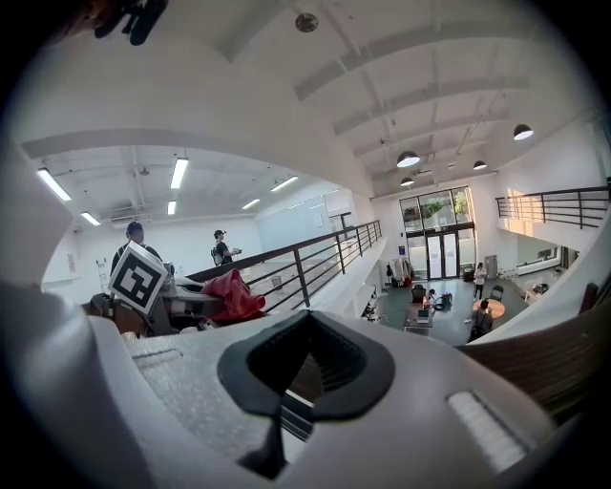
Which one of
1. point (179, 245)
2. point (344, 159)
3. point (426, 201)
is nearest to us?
point (344, 159)

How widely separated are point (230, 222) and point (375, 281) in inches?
292.29

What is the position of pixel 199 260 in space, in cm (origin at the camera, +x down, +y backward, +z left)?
(81.5, -506.8, 461.2)

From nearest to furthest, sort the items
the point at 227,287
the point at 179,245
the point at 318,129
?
the point at 227,287, the point at 318,129, the point at 179,245

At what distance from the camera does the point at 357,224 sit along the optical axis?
446.9 centimetres

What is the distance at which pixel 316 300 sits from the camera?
1964 millimetres

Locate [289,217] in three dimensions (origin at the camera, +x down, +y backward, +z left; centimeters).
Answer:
(-97.5, -592.4, 86.9)

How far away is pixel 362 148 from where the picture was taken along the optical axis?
413.4 cm

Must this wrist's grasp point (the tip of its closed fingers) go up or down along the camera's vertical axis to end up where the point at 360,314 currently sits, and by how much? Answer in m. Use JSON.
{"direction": "down", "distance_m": 1.661}

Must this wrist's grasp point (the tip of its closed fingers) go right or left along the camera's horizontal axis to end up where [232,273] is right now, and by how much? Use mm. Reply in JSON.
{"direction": "left", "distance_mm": 130}

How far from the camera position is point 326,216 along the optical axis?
4987 millimetres

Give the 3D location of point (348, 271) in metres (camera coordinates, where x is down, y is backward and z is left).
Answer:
(0.652, -2.923, -0.802)

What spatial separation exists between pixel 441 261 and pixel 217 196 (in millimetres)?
10639

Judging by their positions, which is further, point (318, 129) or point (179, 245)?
point (179, 245)

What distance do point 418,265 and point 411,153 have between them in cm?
589.0

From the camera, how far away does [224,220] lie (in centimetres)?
601.6

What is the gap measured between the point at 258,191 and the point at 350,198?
3.996 meters

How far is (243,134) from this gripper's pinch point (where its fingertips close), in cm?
174.1

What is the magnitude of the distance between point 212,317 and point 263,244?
23.610 ft

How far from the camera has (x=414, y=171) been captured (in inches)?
193.33

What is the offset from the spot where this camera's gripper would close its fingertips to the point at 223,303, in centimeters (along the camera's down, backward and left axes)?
(5.2, -10.2, 13.8)

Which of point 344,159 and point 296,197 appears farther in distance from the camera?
point 296,197

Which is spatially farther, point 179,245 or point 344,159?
point 179,245

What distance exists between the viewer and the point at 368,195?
567.6 centimetres

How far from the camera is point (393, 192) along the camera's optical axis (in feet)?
19.852

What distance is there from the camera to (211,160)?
3.097 metres

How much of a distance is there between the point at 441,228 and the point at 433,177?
2.805 metres
